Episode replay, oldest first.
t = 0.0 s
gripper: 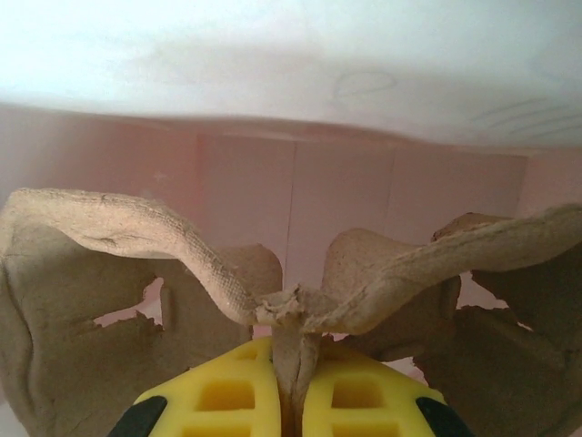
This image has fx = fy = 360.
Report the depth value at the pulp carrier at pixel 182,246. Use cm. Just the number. 7.2
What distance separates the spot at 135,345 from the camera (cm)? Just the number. 12.4
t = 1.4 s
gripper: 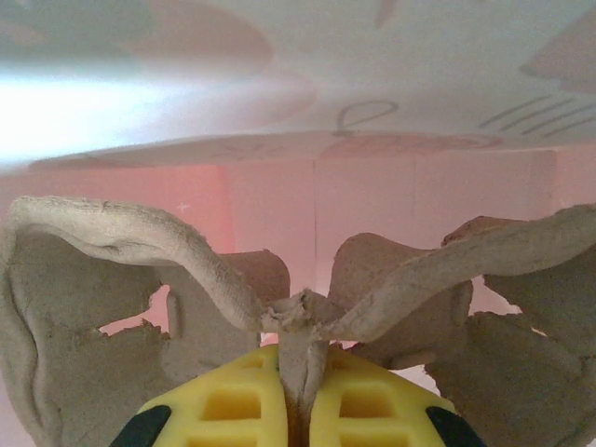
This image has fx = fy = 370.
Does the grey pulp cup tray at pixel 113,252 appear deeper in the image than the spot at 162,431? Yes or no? yes
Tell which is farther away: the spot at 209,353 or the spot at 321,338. spot at 209,353
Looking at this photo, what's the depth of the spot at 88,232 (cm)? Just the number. 8.1
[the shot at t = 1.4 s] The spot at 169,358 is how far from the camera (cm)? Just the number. 12.0
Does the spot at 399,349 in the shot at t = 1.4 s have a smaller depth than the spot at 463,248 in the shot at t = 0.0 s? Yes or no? no
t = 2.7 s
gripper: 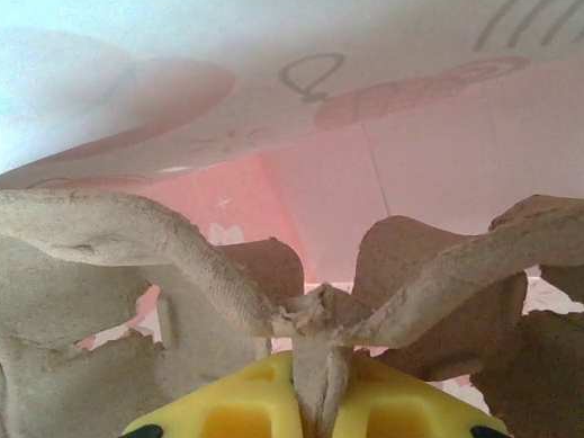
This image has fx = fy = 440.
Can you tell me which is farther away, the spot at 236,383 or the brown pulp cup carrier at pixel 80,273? brown pulp cup carrier at pixel 80,273
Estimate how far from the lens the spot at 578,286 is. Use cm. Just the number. 9.8
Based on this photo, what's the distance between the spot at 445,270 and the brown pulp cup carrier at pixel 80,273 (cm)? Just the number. 8.7
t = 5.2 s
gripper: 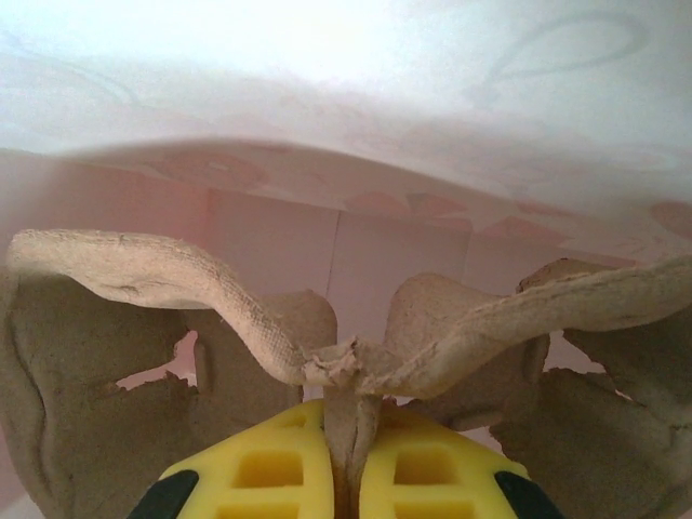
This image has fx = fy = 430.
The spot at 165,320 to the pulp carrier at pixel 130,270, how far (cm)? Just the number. 4.0
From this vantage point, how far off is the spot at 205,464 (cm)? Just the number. 6.6
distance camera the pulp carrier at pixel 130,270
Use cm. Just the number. 8.0
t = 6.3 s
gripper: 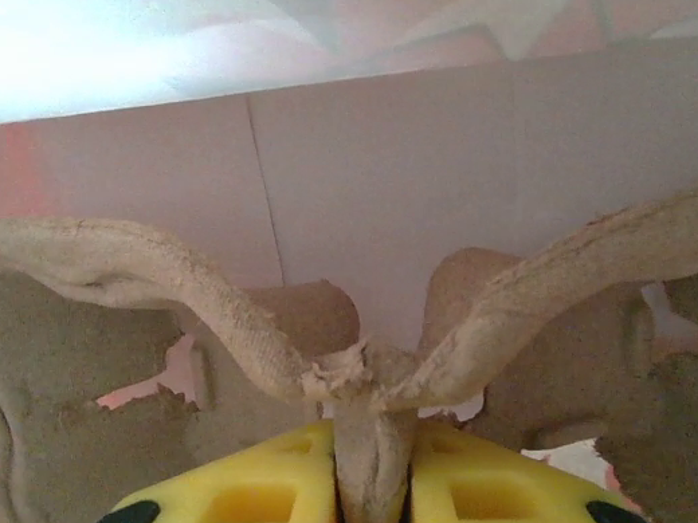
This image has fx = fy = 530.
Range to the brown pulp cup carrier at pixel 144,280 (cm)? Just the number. 8.4
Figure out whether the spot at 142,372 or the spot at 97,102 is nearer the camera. spot at 142,372
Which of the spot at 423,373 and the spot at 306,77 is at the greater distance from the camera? spot at 306,77
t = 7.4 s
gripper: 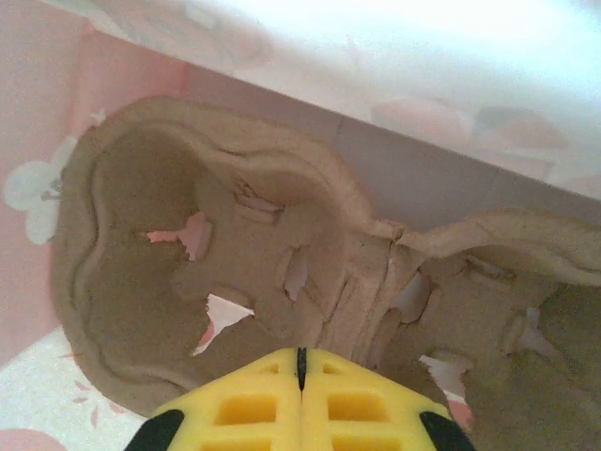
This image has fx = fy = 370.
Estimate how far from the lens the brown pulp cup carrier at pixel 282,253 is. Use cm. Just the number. 16.6
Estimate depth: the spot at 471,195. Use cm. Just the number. 14.7
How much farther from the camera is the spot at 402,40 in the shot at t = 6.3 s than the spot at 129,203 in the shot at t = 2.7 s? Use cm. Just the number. 4.3
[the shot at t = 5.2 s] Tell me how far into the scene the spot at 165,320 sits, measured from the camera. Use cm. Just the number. 11.7
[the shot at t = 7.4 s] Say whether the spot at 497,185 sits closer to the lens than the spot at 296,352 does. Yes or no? no
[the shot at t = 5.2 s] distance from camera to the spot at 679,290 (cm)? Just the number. 6.7
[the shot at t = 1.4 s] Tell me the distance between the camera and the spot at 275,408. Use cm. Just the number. 6.3
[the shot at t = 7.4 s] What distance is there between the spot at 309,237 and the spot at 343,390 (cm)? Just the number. 9.1
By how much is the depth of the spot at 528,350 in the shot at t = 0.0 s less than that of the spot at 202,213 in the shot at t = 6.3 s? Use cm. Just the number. 4.3
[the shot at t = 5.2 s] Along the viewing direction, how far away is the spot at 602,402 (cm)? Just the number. 10.9
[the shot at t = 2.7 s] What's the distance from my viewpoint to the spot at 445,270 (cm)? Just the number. 6.4
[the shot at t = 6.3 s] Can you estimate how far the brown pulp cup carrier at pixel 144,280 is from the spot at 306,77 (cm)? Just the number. 6.8
